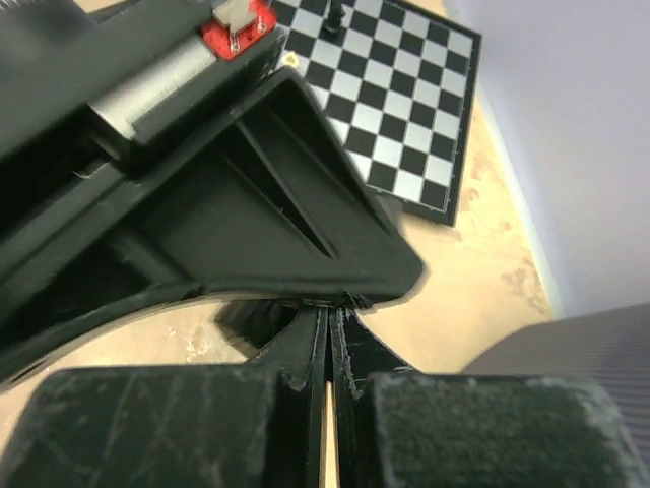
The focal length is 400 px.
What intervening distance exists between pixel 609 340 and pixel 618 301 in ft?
0.696

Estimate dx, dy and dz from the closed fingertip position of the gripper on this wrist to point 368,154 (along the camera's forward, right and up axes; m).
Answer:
(0.343, 0.045, 0.136)

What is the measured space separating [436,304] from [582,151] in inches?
10.27

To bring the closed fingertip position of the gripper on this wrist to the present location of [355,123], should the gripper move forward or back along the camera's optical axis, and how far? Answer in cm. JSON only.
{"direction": "forward", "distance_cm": 34.9}

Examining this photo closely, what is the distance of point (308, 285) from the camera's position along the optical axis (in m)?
0.114

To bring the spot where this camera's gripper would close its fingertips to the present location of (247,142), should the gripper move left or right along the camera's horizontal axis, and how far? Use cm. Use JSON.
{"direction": "left", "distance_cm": 2.1}

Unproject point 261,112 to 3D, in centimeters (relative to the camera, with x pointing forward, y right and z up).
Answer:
(11.6, -2.1, 4.0)

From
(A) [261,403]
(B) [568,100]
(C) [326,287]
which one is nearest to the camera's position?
(A) [261,403]

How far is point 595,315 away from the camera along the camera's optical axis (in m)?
0.388

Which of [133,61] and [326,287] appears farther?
[326,287]

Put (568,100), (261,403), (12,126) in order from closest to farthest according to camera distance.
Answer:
1. (261,403)
2. (12,126)
3. (568,100)

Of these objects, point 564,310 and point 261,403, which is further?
point 564,310

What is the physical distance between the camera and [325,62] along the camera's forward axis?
50.9 centimetres

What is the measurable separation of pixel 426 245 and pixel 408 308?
84 millimetres

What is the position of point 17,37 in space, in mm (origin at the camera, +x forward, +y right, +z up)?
(78, -62, 42)

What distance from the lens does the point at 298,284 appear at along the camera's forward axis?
11.3cm

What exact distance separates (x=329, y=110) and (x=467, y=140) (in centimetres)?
19.3

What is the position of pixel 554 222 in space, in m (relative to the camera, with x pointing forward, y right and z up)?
(0.543, 0.303, 0.038)

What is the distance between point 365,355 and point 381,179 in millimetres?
421

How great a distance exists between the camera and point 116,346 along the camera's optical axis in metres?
0.394

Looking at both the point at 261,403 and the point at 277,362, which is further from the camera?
the point at 277,362

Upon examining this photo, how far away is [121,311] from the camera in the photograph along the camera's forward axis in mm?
84

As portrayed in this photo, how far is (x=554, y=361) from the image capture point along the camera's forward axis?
340 mm

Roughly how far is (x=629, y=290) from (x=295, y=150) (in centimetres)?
50.4

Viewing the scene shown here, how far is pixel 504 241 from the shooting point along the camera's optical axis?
1.756 ft

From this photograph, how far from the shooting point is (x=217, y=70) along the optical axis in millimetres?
90

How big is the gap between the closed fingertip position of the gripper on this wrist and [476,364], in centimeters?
36.6
